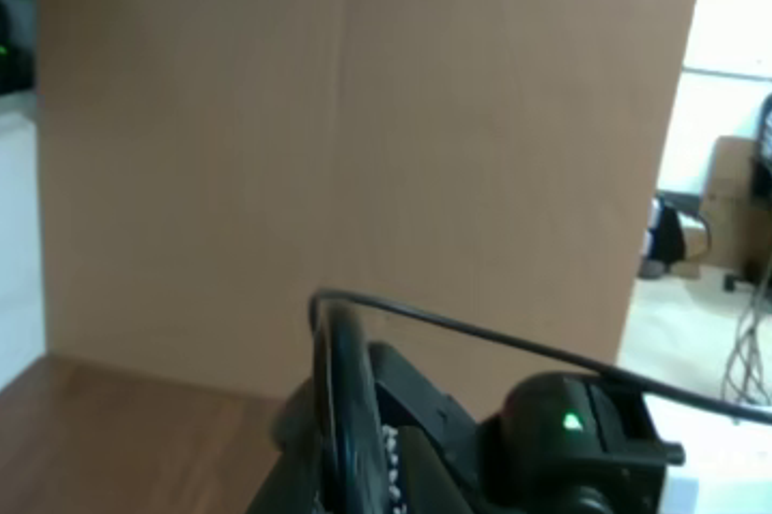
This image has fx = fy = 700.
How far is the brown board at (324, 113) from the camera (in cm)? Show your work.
Real size ≈ 81.4 cm
Edge pixels: (41, 113), (667, 113)
Size in the image = 667 - 41 = 626 px
Depth = focal length × real size / size in the image = 700 × 81.4 / 626 = 91.0 cm
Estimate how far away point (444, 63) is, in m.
0.86
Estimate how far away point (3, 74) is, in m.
0.96
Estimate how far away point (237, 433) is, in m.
0.95
